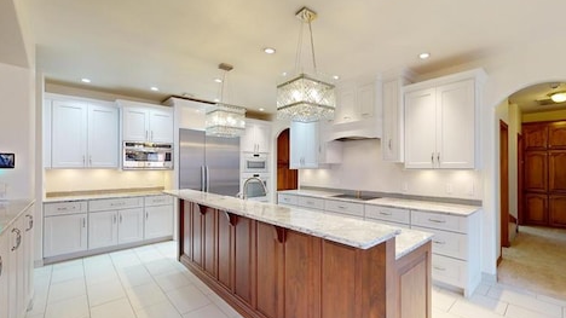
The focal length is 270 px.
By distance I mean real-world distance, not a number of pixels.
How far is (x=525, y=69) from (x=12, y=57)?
507 cm

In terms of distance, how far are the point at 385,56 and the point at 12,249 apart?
3.76 meters

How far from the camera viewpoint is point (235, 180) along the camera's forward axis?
606 centimetres

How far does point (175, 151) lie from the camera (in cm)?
546

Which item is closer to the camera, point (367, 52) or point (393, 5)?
point (393, 5)

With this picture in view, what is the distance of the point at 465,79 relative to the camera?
294 cm

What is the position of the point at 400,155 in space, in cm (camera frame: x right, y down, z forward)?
(165, -5, 357)

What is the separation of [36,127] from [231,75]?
249cm

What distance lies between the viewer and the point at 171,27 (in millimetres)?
2858

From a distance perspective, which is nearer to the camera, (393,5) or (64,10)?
(393,5)

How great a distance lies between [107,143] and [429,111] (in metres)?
5.12

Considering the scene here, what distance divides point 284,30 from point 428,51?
1.67 metres

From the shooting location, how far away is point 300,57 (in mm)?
3404

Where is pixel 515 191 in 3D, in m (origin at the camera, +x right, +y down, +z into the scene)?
(4.71, 0.66, 4.86)

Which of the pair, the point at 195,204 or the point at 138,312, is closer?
the point at 138,312

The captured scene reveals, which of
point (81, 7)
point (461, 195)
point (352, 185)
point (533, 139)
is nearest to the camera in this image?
point (81, 7)

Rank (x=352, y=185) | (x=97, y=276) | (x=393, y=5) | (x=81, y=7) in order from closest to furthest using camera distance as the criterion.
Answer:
(x=393, y=5) → (x=81, y=7) → (x=97, y=276) → (x=352, y=185)

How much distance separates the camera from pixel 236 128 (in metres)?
3.86

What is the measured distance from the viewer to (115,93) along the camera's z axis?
5.50m

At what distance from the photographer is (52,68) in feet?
14.1

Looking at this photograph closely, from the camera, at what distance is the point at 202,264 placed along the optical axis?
11.3ft

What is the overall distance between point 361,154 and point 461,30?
7.76 feet

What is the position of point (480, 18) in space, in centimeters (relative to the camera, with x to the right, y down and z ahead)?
(180, -127, 226)
